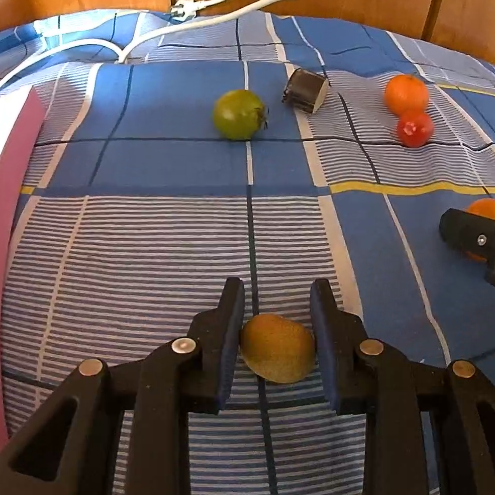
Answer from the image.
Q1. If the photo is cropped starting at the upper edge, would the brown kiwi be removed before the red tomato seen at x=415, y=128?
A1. no

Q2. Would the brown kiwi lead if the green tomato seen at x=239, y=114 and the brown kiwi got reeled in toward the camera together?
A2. yes

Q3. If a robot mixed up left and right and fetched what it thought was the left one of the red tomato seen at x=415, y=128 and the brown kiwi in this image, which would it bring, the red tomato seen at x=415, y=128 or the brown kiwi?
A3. the red tomato

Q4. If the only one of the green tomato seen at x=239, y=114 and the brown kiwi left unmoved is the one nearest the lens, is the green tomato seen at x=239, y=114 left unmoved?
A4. no

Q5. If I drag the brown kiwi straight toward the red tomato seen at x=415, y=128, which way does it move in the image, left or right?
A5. right

